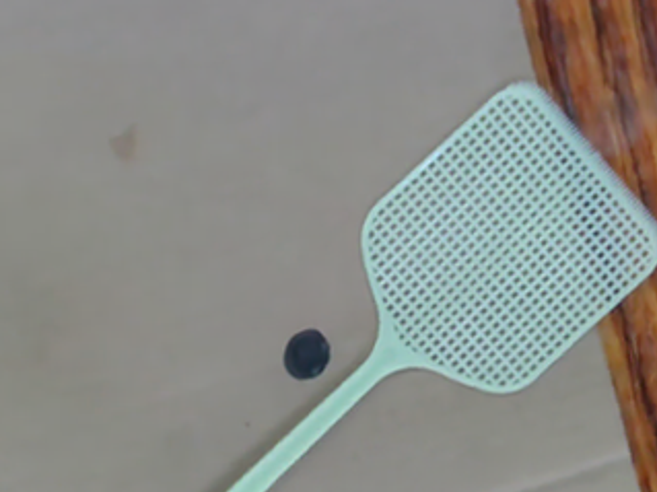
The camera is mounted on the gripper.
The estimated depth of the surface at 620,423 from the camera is 43.2 cm.
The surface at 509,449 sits 42.4 cm from the camera.
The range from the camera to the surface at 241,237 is 40.5 cm.
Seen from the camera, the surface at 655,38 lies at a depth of 43.6 cm.
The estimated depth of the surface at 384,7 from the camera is 41.3 cm.
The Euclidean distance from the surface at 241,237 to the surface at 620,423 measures 19.4 cm.
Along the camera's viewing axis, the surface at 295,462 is 40.9 cm out.
